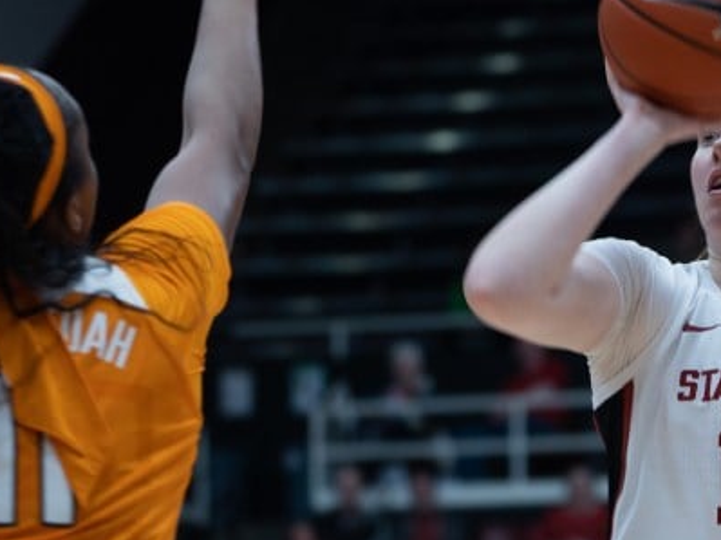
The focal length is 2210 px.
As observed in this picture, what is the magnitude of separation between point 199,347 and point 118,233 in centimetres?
21

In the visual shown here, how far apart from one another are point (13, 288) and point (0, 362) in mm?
107

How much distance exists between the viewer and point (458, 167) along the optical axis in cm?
2072

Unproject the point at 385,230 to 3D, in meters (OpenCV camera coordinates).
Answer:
(0.23, -0.36, 20.19)

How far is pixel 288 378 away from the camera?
54.0 ft

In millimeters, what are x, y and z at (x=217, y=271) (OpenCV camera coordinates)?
(-214, 3, 3321)

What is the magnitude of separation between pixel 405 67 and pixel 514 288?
18051mm

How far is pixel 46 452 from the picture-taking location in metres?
3.03

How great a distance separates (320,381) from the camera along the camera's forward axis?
16.5 m

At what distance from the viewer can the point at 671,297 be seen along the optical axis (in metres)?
4.18

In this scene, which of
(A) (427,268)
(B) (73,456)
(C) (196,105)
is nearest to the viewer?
(B) (73,456)

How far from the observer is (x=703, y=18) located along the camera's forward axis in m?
3.71

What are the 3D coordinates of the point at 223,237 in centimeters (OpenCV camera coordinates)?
(-21, -5, 345)

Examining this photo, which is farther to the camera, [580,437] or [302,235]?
[302,235]

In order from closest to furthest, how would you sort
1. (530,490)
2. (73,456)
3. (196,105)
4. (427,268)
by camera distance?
(73,456) → (196,105) → (530,490) → (427,268)

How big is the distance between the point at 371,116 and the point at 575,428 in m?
5.96

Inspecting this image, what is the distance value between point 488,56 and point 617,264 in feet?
58.1

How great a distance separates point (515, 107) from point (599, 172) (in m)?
17.4

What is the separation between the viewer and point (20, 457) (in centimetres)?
302

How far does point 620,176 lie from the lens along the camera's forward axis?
11.9ft

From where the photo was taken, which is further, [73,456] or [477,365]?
[477,365]

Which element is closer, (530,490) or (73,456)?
(73,456)

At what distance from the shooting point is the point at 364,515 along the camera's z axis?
15.0 meters
